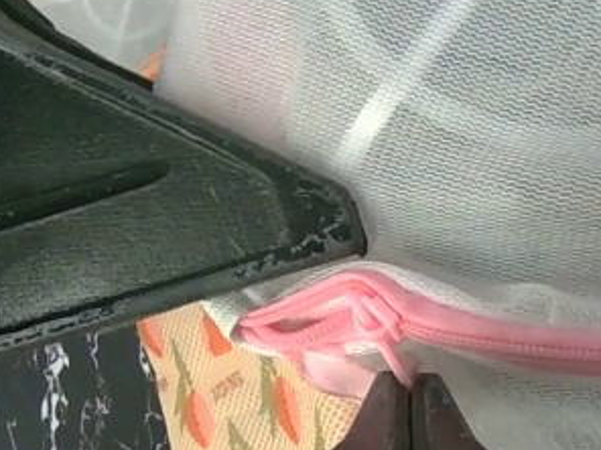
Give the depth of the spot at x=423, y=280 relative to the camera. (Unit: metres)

That's 0.139 m.

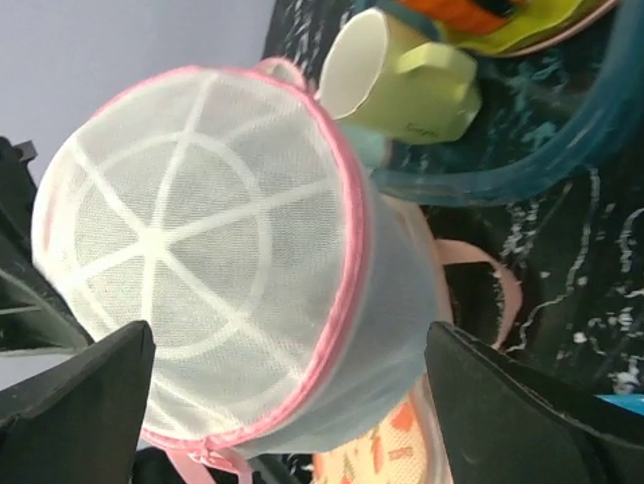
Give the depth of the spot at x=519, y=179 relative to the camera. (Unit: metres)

That's 0.302 m.

